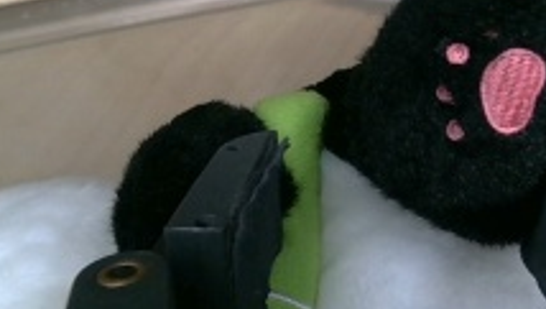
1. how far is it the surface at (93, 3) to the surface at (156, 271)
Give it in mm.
Approximately 62 mm
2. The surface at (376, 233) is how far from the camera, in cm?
Approximately 10.8 cm
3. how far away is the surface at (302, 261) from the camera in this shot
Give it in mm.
Approximately 99 mm
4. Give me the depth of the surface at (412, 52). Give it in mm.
Approximately 109 mm
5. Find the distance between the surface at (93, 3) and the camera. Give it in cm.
Approximately 11.0 cm
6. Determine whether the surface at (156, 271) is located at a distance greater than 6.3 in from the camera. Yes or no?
No
